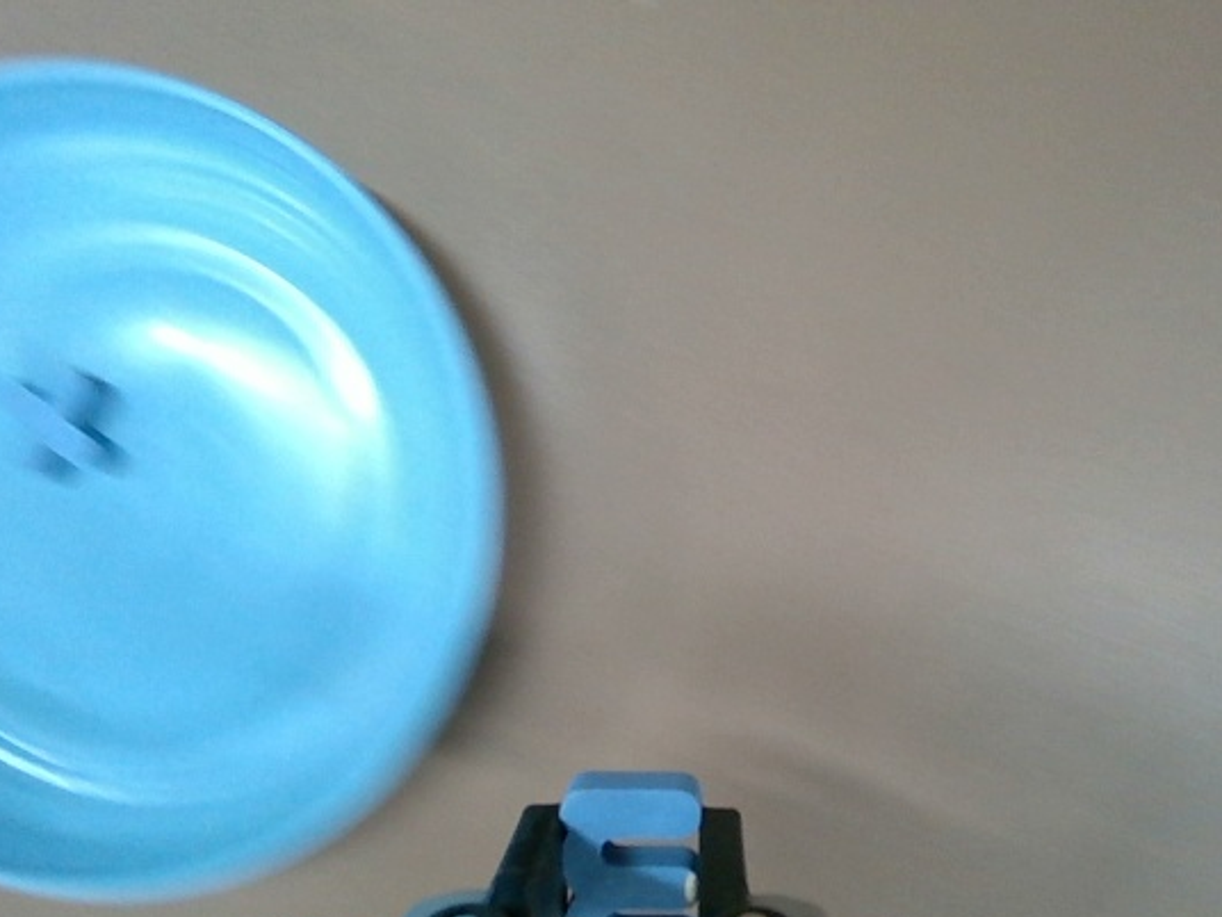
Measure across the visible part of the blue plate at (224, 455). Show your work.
Actual size ≈ 18.9 cm
Edge pixels: (224, 99), (224, 886)
Apparent size = 886 - 99 = 787 px
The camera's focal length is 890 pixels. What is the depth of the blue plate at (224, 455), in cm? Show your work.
Distance = focal length · actual size / apparent size = 890 · 18.9 / 787 = 21.4 cm
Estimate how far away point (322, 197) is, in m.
0.21
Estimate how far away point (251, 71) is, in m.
0.23
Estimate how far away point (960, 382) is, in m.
0.23
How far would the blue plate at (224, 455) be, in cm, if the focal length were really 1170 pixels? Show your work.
Distance = focal length · actual size / apparent size = 1170 · 18.9 / 787 = 28.1 cm
